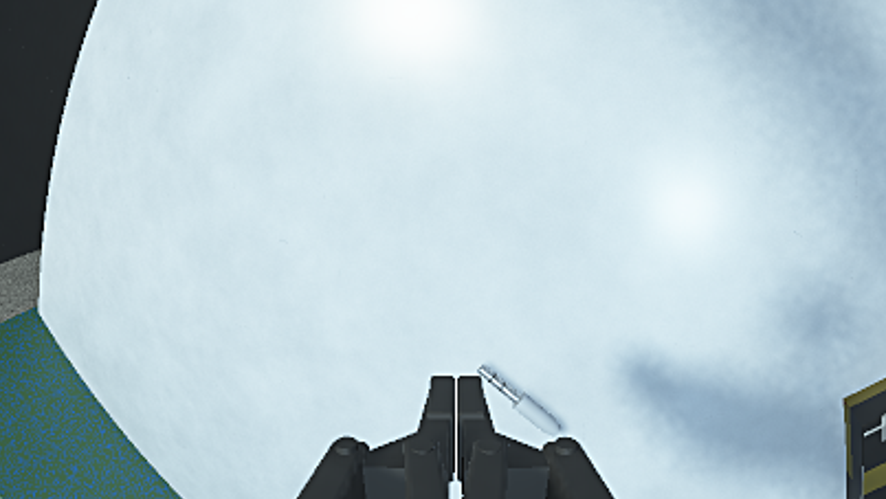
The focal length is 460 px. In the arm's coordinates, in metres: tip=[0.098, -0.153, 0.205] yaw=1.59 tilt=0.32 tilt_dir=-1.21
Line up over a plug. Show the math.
Plug: at (522, 403)
Where the gripper would land: (529, 273)
Gap right in the picture ~ 0.003 m
Gap up in the picture ~ -0.073 m
Picture right, in the arm's axes = (cos(yaw), sin(yaw)) = (cos(1.59), sin(1.59)) = (-0.019, 1.000)
Picture up, in the arm's axes = (-sin(yaw), cos(yaw)) = (-1.000, -0.019)
Move = gap right * picture right + gap up * picture up = 0.003 * (-0.019, 1.000) + (-0.073) * (-1.000, -0.019) = (0.073, 0.004) m
Goal = tip + move = (0.098, -0.153) + (0.073, 0.004) = (0.171, -0.149) m
Length of the move = sqrt(0.073**2 + 0.004**2) = 0.073 m
Already lined up (within 0.02 m)? 0.073 >= 0.02, so no
